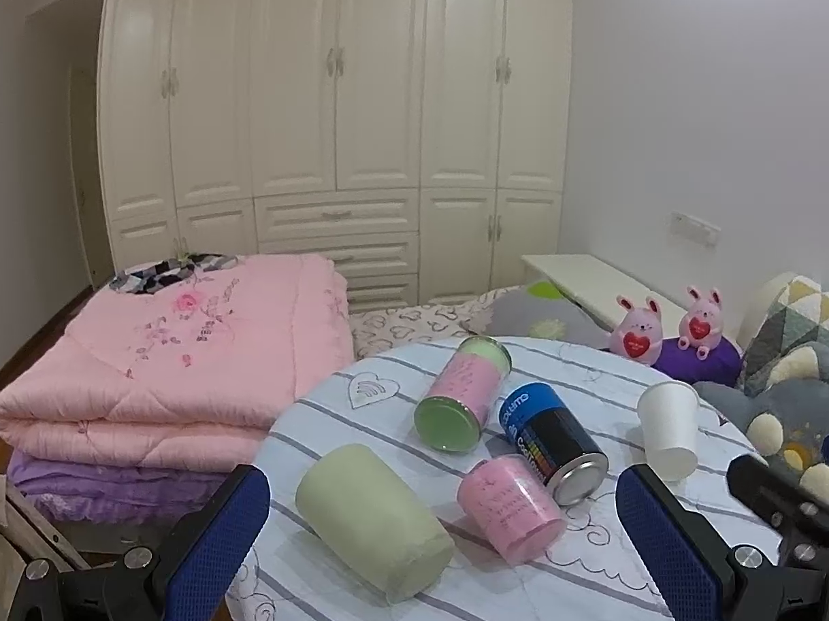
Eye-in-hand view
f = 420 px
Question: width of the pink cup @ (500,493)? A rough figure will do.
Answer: About 0.06 m.

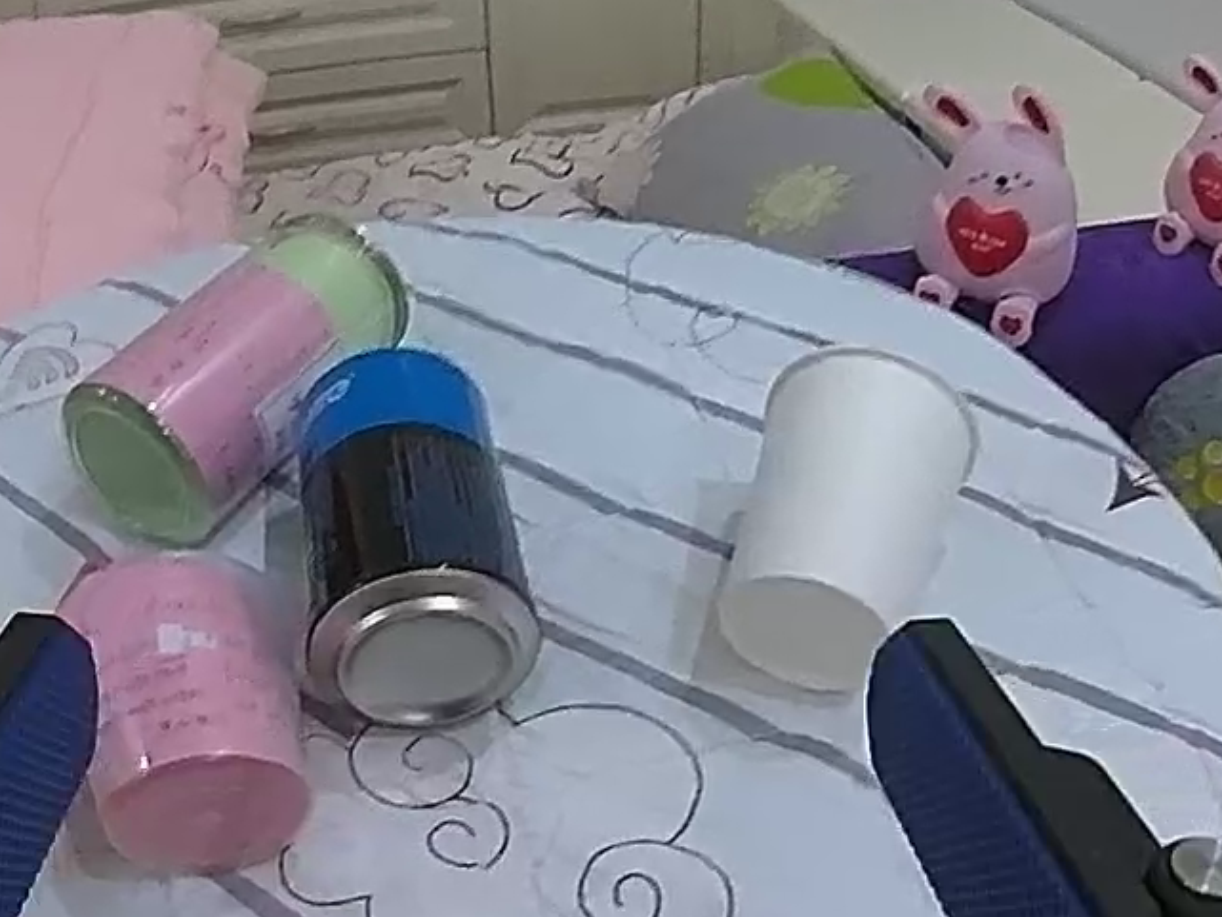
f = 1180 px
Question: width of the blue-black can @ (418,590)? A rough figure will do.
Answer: About 0.06 m.

